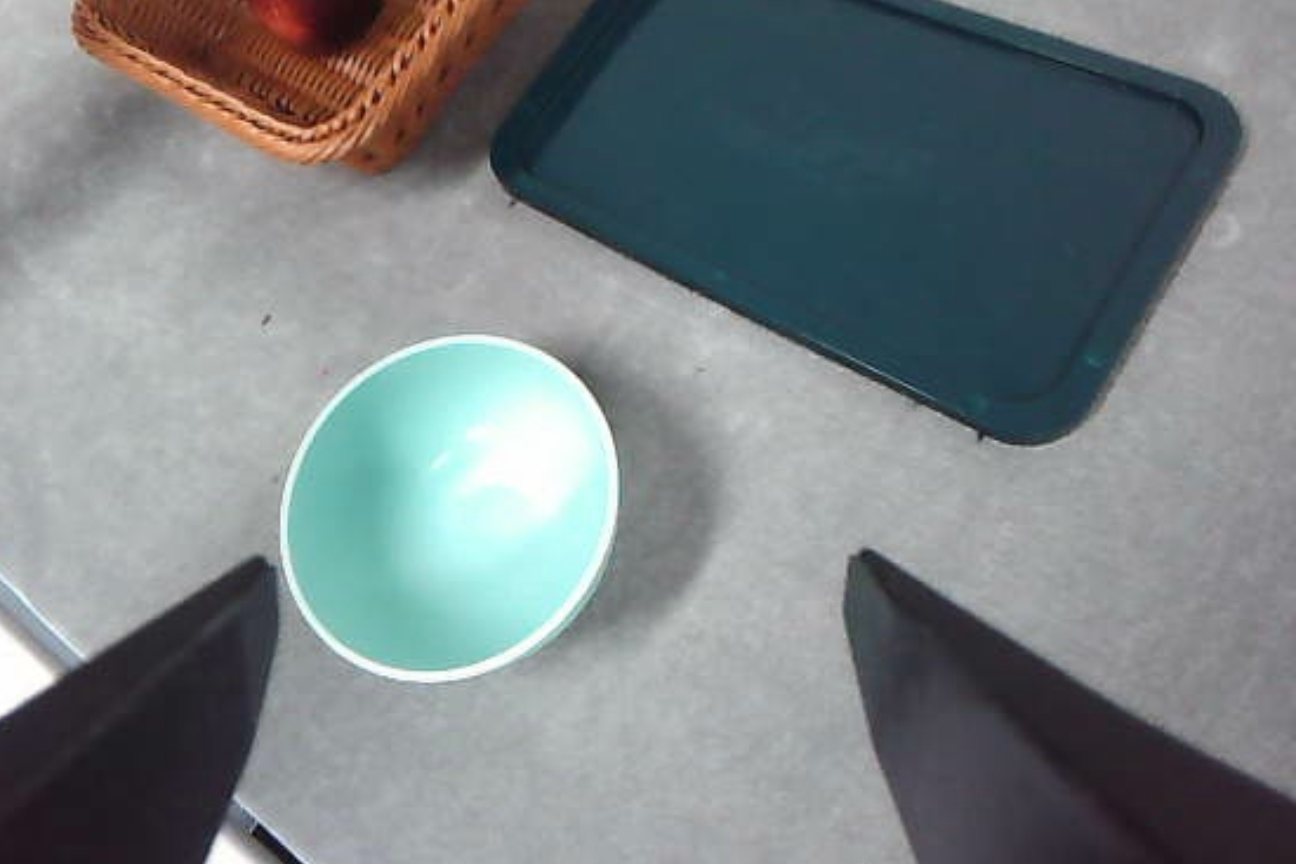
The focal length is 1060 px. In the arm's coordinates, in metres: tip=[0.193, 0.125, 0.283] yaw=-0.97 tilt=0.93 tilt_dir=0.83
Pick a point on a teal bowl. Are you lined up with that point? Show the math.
Teal bowl: at (451, 509)
Going straight down, the gripper lands at: (788, 819)
Error right in the picture ≈ -0.116 m
Error up in the picture ≈ 0.109 m
Picture right, in the arm's axes = (cos(yaw), sin(yaw)) = (cos(-0.97), sin(-0.97)) = (0.565, -0.825)
Picture up, in the arm's axes = (-sin(yaw), cos(yaw)) = (0.825, 0.565)
Move = error right × picture right + error up × picture up = -0.116 × (0.565, -0.825) + 0.109 × (0.825, 0.565) = (0.024, 0.157) m
New position = tip + move = (0.193, 0.125) + (0.024, 0.157) = (0.217, 0.282) m
Distance to move = √(0.024² + 0.157²) = 0.159 m
Lined up (within 0.02 m)? 0.159 ≥ 0.02, so no
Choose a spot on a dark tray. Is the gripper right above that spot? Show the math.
Dark tray: at (873, 161)
Going straight down, the gripper lands at: (788, 819)
Error right in the picture ≈ 0.059 m
Error up in the picture ≈ 0.241 m
Picture right, in the arm's axes = (cos(yaw), sin(yaw)) = (cos(-0.97), sin(-0.97)) = (0.565, -0.825)
Picture up, in the arm's axes = (-sin(yaw), cos(yaw)) = (0.825, 0.565)
Move = error right × picture right + error up × picture up = 0.059 × (0.565, -0.825) + 0.241 × (0.825, 0.565) = (0.232, 0.087) m
New position = tip + move = (0.193, 0.125) + (0.232, 0.087) = (0.425, 0.212) m
Distance to move = √(0.232² + 0.087²) = 0.248 m
Lined up (within 0.02 m)? 0.248 ≥ 0.02, so no
